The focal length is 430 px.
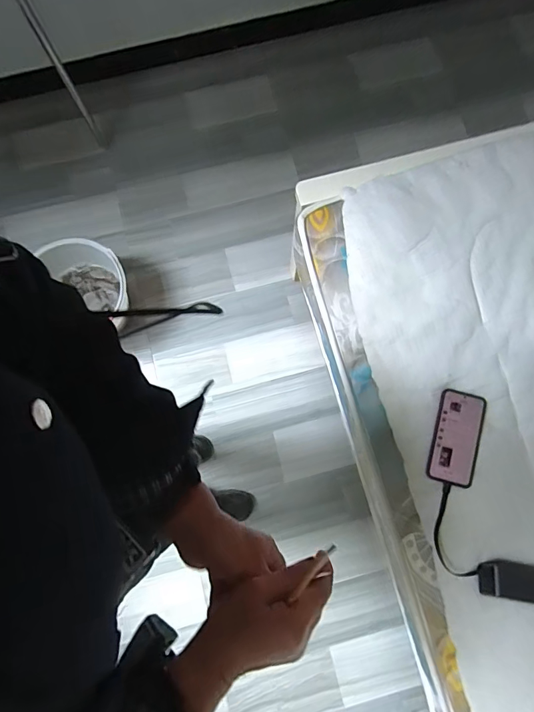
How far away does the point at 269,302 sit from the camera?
4.276ft

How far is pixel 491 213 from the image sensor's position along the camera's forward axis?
852 millimetres

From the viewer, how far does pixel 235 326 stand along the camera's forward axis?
1.290 metres

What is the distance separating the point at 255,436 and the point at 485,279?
2.339ft

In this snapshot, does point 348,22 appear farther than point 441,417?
Yes

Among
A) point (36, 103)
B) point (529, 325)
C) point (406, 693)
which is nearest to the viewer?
point (529, 325)

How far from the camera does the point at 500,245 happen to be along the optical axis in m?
0.839

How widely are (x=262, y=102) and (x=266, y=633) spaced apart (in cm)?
156.9

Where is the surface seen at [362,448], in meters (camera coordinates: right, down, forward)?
(0.191, 0.186, 0.854)

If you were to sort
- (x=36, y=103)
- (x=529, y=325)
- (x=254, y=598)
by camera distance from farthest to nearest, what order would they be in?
(x=36, y=103) > (x=529, y=325) > (x=254, y=598)

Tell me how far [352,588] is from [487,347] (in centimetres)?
77.7

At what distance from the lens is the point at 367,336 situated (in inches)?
31.08

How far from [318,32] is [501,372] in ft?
4.656

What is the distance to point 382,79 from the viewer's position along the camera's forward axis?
1562 millimetres

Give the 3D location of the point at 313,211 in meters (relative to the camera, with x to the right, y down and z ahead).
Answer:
(0.097, -0.298, 0.877)

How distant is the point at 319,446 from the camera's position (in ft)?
4.017

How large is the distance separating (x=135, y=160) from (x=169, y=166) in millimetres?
113

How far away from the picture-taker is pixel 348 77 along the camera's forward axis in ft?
5.054

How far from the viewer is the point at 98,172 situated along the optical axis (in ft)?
4.552

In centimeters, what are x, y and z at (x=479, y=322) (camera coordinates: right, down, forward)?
(39.9, -6.3, 80.2)

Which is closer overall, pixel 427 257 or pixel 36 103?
pixel 427 257

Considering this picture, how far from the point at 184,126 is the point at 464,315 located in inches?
44.99

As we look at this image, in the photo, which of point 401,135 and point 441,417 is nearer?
point 441,417
